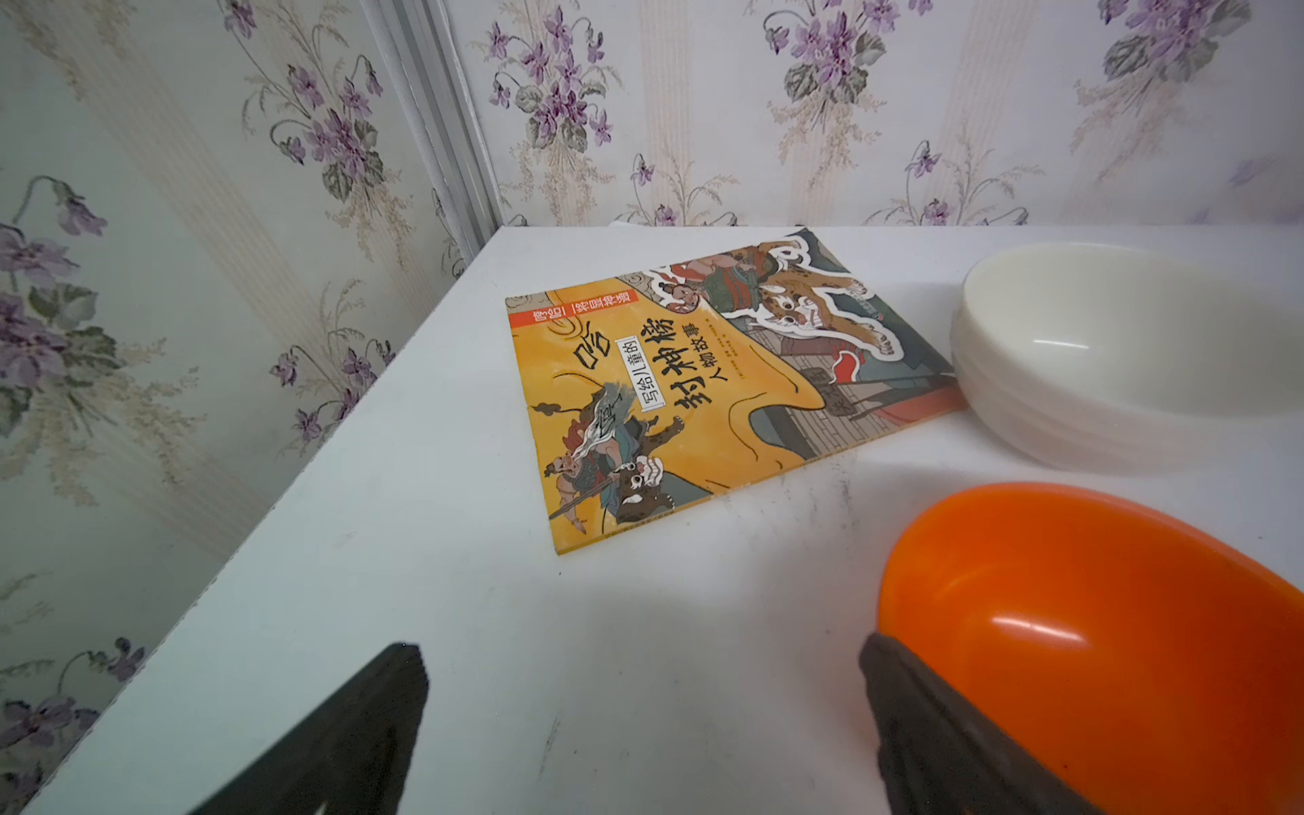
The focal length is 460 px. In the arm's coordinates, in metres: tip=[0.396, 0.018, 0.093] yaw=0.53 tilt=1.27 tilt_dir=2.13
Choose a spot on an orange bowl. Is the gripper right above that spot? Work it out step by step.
Orange bowl: pixel (1111, 632)
Going straight down, the gripper lands at: (666, 755)
Gap right in the picture ≈ 0.138 m
Gap up in the picture ≈ 0.020 m
Picture right, in the arm's axes = (cos(yaw), sin(yaw)) = (cos(0.53), sin(0.53)) = (0.863, 0.506)
Picture up, in the arm's axes = (-sin(yaw), cos(yaw)) = (-0.506, 0.863)
Move = gap right × picture right + gap up × picture up = 0.138 × (0.863, 0.506) + 0.020 × (-0.506, 0.863) = (0.109, 0.087) m
Target = tip + move = (0.396, 0.018) + (0.109, 0.087) = (0.505, 0.105) m
Length of the move = √(0.109² + 0.087²) = 0.139 m
Lined up (within 0.02 m)? 0.139 ≥ 0.02, so no
